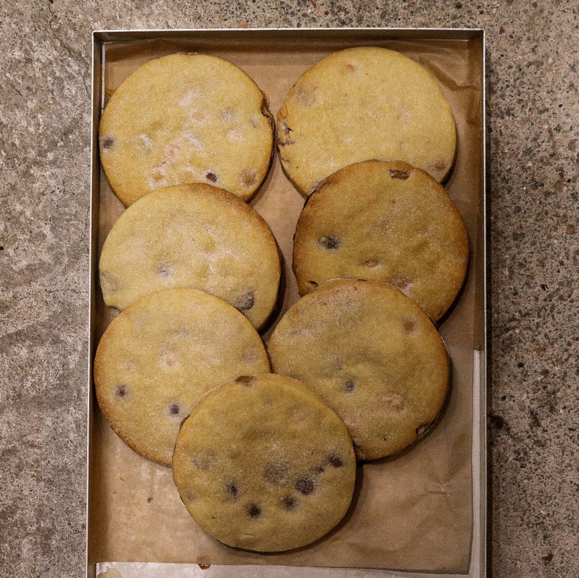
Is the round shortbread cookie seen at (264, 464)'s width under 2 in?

No

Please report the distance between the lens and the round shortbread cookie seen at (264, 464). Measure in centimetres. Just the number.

39.9

